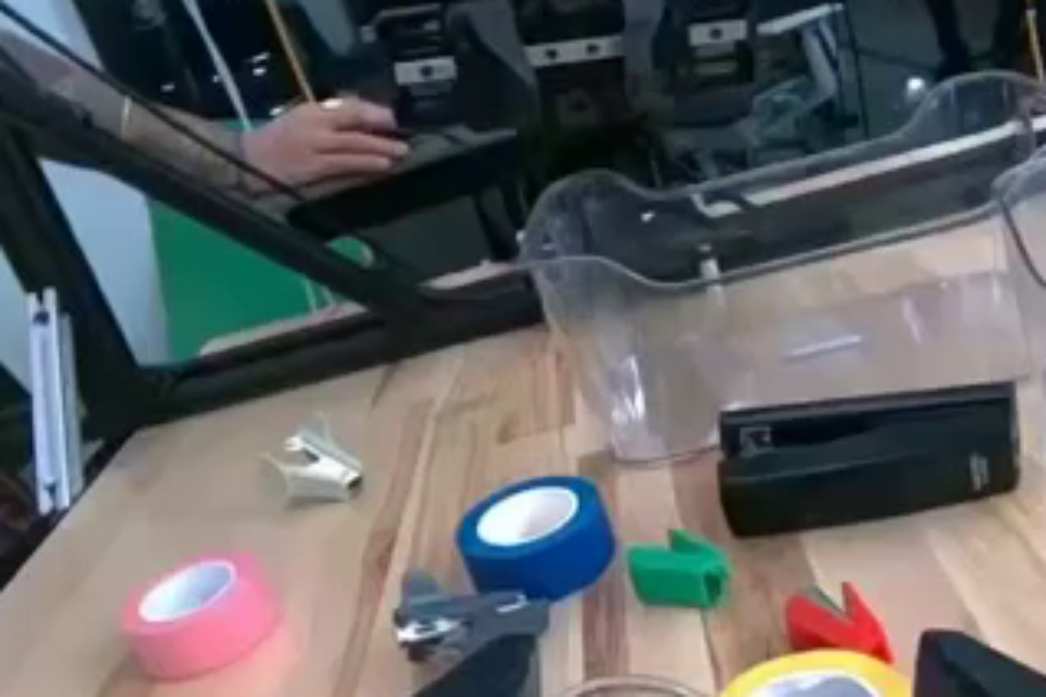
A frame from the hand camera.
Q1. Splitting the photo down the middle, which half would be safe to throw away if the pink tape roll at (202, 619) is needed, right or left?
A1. right

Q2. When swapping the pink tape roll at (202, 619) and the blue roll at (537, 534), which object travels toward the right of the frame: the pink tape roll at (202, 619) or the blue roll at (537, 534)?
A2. the pink tape roll

